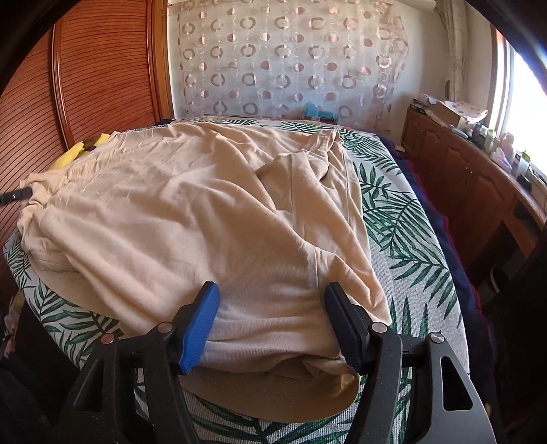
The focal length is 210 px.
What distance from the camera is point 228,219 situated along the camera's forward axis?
0.518ft

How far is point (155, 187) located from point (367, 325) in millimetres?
219

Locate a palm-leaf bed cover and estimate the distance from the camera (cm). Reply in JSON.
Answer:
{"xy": [403, 218], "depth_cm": 20.5}

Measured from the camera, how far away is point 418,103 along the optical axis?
4.310 ft

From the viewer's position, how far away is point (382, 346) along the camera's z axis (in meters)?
0.061

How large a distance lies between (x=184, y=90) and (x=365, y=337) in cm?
242.1

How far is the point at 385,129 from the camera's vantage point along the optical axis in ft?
5.397

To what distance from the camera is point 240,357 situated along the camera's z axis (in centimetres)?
9.9

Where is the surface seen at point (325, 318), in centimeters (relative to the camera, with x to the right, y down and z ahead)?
(3.1, 4.8, 11.1)

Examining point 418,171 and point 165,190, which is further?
point 418,171

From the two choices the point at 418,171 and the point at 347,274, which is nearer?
the point at 347,274

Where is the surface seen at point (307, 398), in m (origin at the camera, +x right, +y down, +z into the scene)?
(0.022, 0.097, 0.095)

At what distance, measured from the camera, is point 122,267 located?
125mm

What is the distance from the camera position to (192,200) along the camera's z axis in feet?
0.570

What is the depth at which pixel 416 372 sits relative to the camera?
0.186ft

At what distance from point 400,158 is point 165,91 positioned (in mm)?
2184

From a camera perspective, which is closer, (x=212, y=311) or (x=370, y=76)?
(x=212, y=311)

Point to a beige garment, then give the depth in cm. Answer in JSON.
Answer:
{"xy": [204, 204], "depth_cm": 16.9}

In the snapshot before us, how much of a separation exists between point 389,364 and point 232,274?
0.106 metres
